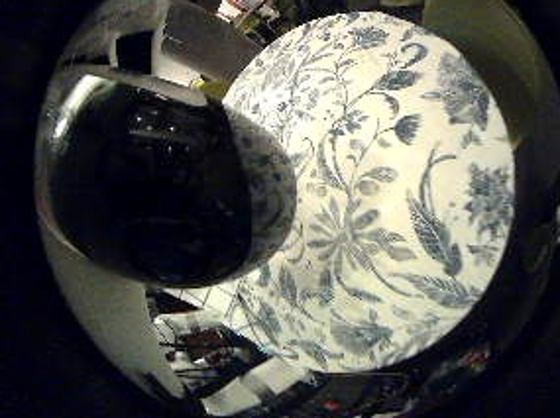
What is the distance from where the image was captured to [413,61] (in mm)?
76

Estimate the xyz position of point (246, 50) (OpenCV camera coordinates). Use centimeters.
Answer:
(-40.5, -147.0, 89.1)

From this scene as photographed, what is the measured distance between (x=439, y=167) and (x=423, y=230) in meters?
0.07

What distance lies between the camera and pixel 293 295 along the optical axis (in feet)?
0.77

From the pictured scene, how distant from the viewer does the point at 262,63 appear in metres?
0.34

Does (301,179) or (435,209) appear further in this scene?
(301,179)

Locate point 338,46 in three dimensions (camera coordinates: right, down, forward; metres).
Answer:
(0.100, -0.296, 0.150)

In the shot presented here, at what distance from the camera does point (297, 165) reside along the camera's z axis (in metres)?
0.23

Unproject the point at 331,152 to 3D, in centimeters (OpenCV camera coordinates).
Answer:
(6.9, -7.6, 18.3)

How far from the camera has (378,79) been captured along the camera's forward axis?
0.12 metres

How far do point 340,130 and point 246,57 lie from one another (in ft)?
5.20

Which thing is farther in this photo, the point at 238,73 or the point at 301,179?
the point at 238,73

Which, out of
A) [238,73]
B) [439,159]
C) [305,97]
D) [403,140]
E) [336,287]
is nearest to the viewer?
[439,159]

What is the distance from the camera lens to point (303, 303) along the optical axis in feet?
0.72

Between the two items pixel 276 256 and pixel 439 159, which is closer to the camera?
pixel 439 159

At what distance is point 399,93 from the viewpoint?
105 millimetres

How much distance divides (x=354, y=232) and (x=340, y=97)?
0.19 m

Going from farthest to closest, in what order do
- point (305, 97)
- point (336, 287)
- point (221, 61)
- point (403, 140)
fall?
point (221, 61) → point (305, 97) → point (336, 287) → point (403, 140)

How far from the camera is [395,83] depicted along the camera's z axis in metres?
0.10

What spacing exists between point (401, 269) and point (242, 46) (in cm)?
180.2

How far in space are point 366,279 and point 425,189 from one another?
122 millimetres

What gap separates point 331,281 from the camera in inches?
7.40

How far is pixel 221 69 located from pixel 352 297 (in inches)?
68.77
